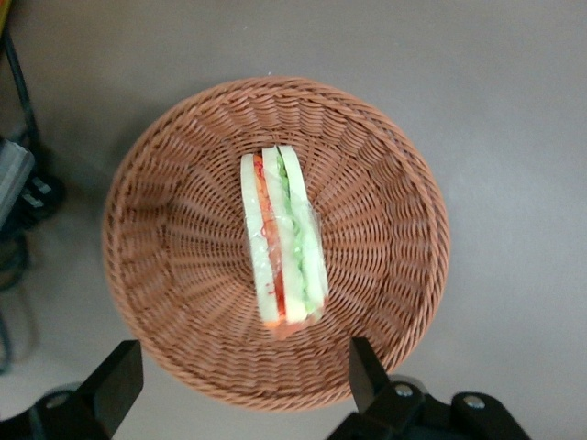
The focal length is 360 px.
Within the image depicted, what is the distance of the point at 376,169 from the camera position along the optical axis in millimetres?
312

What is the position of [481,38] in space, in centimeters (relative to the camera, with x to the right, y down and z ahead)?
(16.3, -16.5, 31.2)

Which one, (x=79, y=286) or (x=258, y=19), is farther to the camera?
(x=79, y=286)

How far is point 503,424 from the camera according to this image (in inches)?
3.56

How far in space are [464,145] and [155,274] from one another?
0.32 meters

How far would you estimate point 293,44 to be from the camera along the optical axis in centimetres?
31.7

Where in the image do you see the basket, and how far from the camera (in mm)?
[165,220], 336 mm

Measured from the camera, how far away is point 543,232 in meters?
0.34

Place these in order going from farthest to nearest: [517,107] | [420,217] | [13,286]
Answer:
1. [13,286]
2. [517,107]
3. [420,217]

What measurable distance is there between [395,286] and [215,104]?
0.23 m

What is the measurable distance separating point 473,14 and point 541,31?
0.201 ft

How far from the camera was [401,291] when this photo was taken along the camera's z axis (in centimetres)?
32.5

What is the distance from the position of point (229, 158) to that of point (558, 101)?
0.30m

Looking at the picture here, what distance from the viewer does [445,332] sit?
0.36m

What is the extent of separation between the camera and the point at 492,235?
1.131ft

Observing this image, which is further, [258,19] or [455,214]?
[455,214]

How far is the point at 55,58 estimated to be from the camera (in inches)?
12.79

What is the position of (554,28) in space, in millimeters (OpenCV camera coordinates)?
(224, -170, 309)
